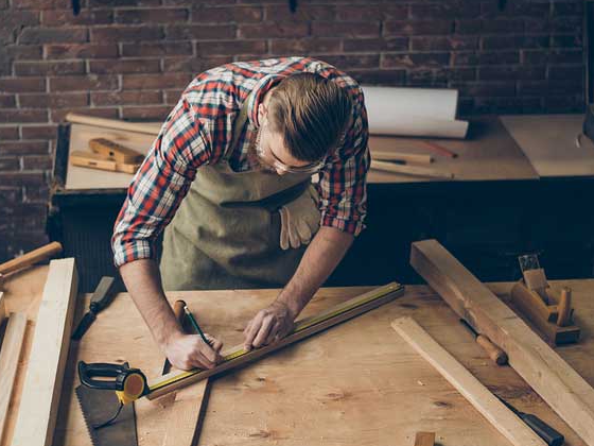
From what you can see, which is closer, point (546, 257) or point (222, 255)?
point (222, 255)

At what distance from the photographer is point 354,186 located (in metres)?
2.36

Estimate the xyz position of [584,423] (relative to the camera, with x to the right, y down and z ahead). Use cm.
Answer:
(61, 42, 193)

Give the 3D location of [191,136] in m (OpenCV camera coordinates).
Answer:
(-0.25, -0.20, 2.13)

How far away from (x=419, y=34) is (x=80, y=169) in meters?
1.55

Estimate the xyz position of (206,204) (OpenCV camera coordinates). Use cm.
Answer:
(-27, -5, 267)

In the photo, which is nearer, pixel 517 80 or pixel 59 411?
pixel 59 411

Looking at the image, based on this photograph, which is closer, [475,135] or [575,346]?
[575,346]

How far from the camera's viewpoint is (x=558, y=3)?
3879 millimetres

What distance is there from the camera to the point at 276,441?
1907 mm

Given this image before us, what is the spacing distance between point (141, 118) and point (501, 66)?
5.19 ft

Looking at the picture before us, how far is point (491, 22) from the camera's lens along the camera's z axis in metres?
3.88

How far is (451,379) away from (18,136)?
2482mm

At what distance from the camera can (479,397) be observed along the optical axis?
2032 mm

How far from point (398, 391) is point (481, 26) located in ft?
7.42

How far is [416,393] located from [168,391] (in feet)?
1.84

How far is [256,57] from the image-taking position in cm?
384

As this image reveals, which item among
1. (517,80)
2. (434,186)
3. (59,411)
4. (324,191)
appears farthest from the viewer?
(517,80)

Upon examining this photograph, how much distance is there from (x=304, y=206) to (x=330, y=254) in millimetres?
331

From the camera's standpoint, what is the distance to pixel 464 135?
372 centimetres

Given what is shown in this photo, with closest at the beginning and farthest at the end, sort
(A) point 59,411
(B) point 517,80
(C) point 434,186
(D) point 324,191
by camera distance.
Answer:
1. (A) point 59,411
2. (D) point 324,191
3. (C) point 434,186
4. (B) point 517,80

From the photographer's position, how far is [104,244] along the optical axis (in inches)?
135

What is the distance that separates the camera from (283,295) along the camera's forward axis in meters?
2.30
